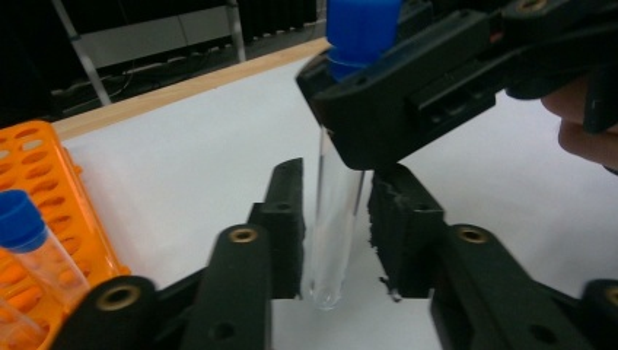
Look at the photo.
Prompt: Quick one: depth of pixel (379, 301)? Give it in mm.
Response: 201 mm

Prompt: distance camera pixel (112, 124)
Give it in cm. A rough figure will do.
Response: 37 cm

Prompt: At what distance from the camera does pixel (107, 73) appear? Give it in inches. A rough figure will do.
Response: 73 in

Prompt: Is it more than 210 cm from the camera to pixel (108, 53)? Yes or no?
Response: No

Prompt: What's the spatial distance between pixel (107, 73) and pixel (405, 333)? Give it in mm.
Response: 2185 mm

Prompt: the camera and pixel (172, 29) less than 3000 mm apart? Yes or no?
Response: Yes

